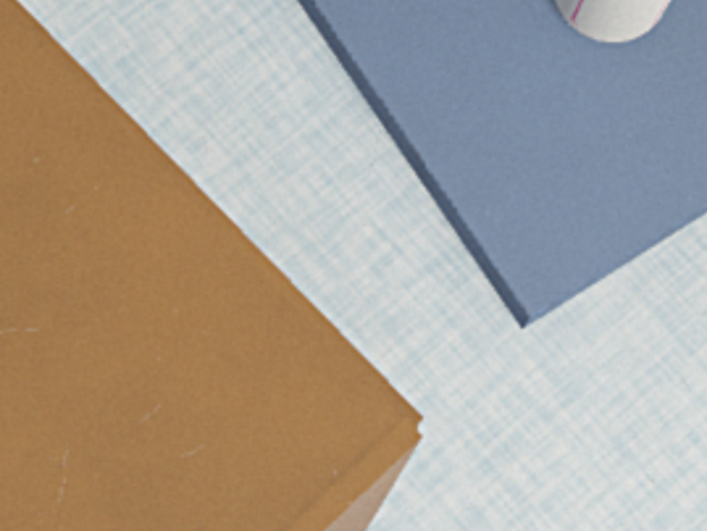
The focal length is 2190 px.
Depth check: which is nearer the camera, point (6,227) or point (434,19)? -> point (6,227)
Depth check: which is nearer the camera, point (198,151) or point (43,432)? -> point (43,432)
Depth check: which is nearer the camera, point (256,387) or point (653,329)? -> point (256,387)
